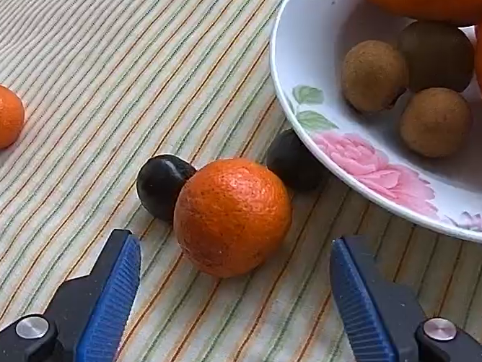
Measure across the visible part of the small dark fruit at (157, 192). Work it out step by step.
Real span: about 2.3 cm
Endpoints: (148, 212), (174, 155)
Span in pixels = sqrt((174 - 148)^2 + (212 - 155)^2) = 63 px
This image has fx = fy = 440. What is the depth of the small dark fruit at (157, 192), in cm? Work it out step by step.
Depth = focal length * real span / span in pixels = 440 * 2.3 / 63 = 16.1 cm
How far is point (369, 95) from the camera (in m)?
0.150
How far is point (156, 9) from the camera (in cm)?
25.8
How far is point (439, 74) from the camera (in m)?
0.153
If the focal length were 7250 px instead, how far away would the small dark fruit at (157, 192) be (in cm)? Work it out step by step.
Depth = focal length * real span / span in pixels = 7250 * 2.3 / 63 = 264.7 cm
